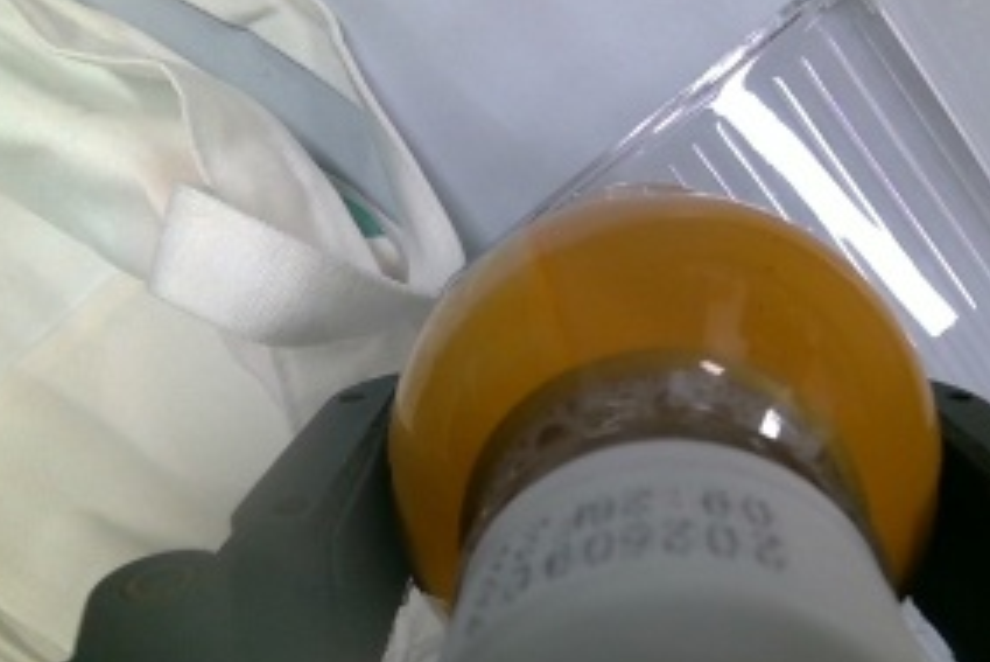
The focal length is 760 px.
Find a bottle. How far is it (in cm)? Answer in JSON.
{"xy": [666, 422], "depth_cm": 7.1}
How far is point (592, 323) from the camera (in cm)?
7.8
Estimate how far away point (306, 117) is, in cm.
26.1
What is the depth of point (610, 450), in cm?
6.7
